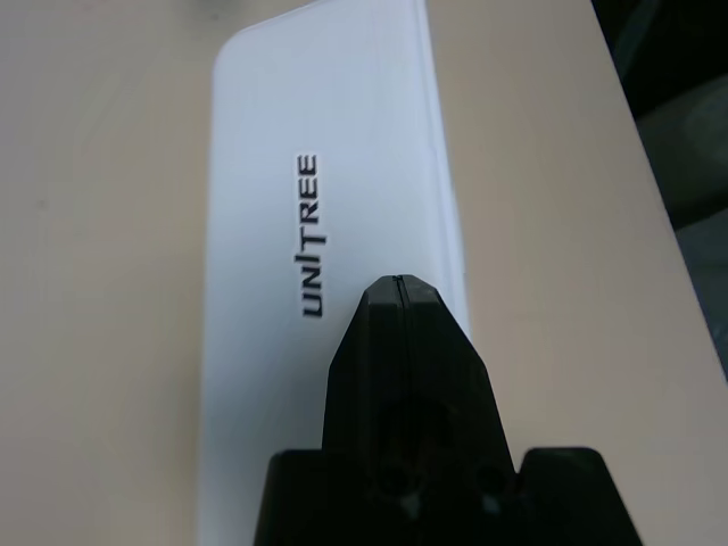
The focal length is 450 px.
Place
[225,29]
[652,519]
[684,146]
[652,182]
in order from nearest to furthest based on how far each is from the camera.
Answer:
[652,519] < [652,182] < [225,29] < [684,146]

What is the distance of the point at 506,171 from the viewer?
0.179 metres

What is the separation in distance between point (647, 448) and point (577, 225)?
8.1cm

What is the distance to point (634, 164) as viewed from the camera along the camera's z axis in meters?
0.176

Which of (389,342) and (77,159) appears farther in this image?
(77,159)

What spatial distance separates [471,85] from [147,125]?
142 millimetres

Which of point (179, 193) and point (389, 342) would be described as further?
point (179, 193)

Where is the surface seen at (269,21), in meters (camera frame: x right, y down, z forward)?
(-0.044, -0.116, 0.205)

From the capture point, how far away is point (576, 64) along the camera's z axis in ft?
0.624

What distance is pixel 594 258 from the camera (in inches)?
6.57

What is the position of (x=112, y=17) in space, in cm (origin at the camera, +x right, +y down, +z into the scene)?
(-12.1, -12.3, 21.5)

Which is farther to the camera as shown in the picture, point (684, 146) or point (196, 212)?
point (684, 146)

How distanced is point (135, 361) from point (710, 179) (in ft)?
1.195

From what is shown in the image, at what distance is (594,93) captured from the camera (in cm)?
18.6

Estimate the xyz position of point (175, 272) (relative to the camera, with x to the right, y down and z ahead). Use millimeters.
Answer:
(-73, -1, 174)

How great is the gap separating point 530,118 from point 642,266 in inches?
2.86

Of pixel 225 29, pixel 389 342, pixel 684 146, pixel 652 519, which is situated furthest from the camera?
pixel 684 146

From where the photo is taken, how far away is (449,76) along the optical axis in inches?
7.61

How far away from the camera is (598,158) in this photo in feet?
0.583

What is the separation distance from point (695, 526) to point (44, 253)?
0.253 metres

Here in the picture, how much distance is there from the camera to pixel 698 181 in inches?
12.26

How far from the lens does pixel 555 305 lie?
0.163 meters

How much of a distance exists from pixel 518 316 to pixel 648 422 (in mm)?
54
